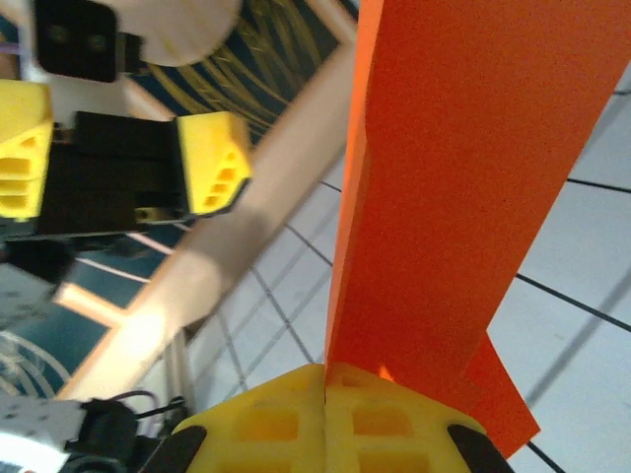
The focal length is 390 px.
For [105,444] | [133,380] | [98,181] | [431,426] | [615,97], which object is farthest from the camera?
[133,380]

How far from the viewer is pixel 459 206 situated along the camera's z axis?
0.09 meters

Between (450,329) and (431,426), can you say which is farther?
(450,329)

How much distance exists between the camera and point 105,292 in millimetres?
713

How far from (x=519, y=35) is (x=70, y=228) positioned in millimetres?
210

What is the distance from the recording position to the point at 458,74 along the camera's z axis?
72 mm

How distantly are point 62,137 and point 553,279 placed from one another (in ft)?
1.15

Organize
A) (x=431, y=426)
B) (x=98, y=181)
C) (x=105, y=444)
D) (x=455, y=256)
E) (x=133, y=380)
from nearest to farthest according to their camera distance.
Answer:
(x=431, y=426)
(x=455, y=256)
(x=98, y=181)
(x=105, y=444)
(x=133, y=380)

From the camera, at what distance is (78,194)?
0.20m

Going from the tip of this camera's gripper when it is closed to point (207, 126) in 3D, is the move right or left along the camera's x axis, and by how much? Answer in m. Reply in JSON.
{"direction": "left", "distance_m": 0.057}

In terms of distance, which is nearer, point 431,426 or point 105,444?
point 431,426

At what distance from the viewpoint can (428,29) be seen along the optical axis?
6.8 centimetres

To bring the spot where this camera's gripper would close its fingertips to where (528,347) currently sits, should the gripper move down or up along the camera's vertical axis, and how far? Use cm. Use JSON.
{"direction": "down", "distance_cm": 4.6}

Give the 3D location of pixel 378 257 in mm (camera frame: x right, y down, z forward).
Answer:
(15, 4, 91)

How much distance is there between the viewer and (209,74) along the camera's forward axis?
0.67 meters

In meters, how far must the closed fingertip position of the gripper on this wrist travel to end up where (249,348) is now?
0.50

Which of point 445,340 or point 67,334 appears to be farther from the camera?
point 67,334

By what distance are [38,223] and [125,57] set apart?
0.359ft

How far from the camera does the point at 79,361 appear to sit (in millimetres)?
737

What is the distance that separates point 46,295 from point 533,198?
1.017 ft

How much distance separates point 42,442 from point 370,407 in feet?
1.54

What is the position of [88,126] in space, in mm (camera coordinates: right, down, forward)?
(-123, -62, 209)

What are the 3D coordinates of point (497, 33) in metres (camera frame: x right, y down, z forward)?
(0.032, -0.037, 0.069)

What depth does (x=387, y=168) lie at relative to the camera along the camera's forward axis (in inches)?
3.18

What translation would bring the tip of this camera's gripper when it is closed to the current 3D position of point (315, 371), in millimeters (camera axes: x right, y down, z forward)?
(-2, -6, -9)

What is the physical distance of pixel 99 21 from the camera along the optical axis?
8.48 inches

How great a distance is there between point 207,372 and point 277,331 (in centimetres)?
16.0
